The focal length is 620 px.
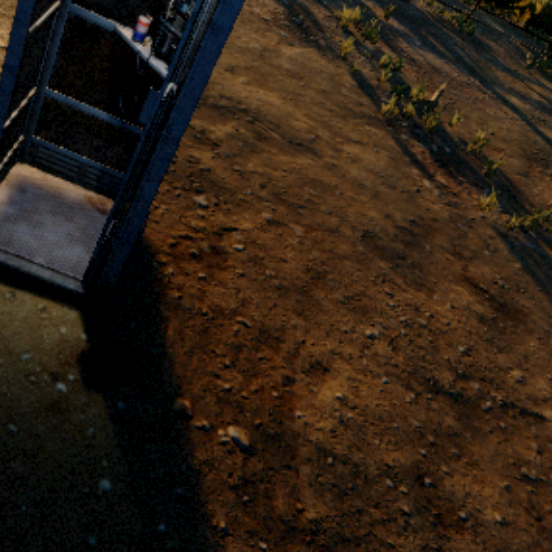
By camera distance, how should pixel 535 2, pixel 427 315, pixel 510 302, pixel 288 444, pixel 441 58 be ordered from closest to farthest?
pixel 288 444 < pixel 427 315 < pixel 510 302 < pixel 441 58 < pixel 535 2

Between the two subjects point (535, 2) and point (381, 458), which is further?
point (535, 2)

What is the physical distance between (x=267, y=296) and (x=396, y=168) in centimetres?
398

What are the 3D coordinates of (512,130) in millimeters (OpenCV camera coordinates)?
(4253, -2746, 12314)

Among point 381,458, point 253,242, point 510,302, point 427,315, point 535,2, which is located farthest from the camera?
point 535,2

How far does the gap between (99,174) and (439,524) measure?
3.21 metres

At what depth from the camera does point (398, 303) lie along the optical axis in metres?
5.74

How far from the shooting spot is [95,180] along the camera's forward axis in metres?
4.40

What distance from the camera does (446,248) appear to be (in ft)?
23.5

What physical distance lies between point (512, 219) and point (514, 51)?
13354 mm

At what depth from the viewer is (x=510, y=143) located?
457 inches

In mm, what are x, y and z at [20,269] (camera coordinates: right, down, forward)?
(-1576, -44, 3581)

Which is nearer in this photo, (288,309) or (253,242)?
(288,309)

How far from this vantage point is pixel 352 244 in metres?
6.15

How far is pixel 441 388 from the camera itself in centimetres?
512

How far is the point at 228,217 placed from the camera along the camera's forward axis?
18.0 feet

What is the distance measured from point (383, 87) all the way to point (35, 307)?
27.6 feet

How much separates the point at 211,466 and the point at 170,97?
6.76ft

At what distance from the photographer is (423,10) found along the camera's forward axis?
1796 centimetres

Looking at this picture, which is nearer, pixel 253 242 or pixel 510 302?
pixel 253 242

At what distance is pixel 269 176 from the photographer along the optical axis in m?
6.39

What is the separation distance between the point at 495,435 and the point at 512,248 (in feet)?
11.5

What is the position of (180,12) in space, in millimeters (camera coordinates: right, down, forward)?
(-557, -1510, 3426)
